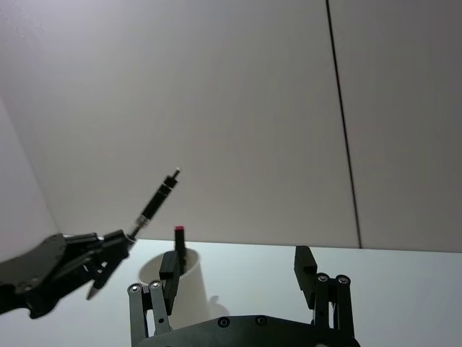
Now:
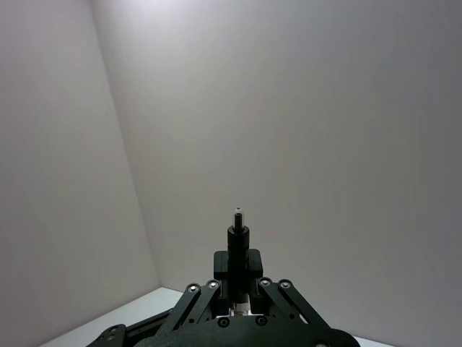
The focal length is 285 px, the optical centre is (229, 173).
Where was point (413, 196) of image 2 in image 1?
[269, 139]
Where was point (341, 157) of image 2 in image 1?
[223, 109]
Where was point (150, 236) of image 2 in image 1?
[43, 186]
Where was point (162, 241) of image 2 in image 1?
[58, 189]
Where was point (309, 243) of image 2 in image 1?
[199, 179]
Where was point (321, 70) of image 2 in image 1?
[208, 34]
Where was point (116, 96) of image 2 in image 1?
out of view
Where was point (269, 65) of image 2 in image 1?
[163, 22]
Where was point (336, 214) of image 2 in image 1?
[219, 154]
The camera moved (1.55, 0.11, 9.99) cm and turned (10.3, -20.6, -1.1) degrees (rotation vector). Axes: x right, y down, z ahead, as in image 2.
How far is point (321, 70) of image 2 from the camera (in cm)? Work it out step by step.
Same point in image 1: (208, 34)
Lens distortion: small
Corrected for the turn = (208, 34) rotated by (-10.3, 20.6, 1.1) degrees = (313, 90)
Shift in y = 90 - 70 = 20 px
Pixels from centre = 90 - 173 = -83 px
Depth = (focal length · move down - pixels from centre · move ahead) / shift = (285 · 0.11 - (-83) · 9.99) / 20 = (31.35 - (-829.17)) / 20 = 860.52 / 20 = 43.0 cm
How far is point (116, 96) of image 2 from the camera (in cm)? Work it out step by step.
Same point in image 1: out of view, so can't triangulate
Depth by eye ≈ 96.6 cm
